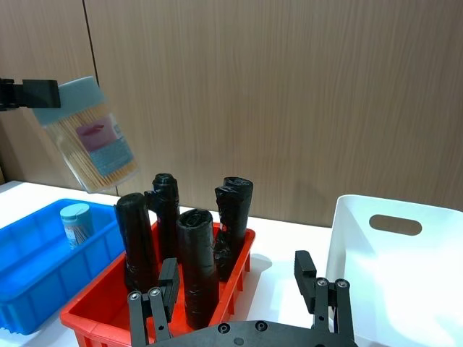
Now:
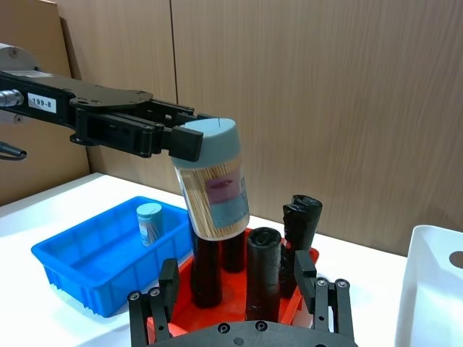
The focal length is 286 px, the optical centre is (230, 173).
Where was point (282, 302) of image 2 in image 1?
[221, 285]
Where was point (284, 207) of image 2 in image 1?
[216, 189]
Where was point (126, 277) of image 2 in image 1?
[49, 285]
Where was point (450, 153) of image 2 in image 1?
[362, 128]
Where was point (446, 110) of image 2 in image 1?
[356, 89]
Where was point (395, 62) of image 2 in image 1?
[309, 45]
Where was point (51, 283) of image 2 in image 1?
out of view
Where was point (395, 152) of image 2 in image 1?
[317, 130]
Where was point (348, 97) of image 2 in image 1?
[271, 81]
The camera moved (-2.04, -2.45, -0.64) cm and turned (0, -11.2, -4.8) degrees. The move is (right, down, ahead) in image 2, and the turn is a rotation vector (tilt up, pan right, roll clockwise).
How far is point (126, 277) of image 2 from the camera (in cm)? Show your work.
Same point in image 1: (49, 285)
Lens distortion: small
With the camera's turn undone = (49, 285) rotated by (0, 11.2, 4.8) degrees = (112, 262)
Disparity in y = 262 - 277 = -15 px
Pixels from centre = 262 - 173 = 89 px
Depth = (focal length · move down - pixels from centre · move ahead) / disparity = (286 · (-2.45) - 89 · (-0.64)) / (-15) = (-700.7 - (-56.96)) / (-15) = -643.74 / (-15) = 42.9 cm
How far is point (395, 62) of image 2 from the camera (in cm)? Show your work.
Same point in image 1: (309, 45)
Lens distortion: small
With the camera's turn undone = (309, 45) rotated by (0, 11.2, 4.8) degrees = (385, 45)
Disparity in y = 45 - 62 = -17 px
Pixels from centre = 45 - 173 = -128 px
Depth = (focal length · move down - pixels from centre · move ahead) / disparity = (286 · (-2.45) - (-128) · (-0.64)) / (-17) = (-700.7 - 81.92) / (-17) = -782.62 / (-17) = 46.0 cm
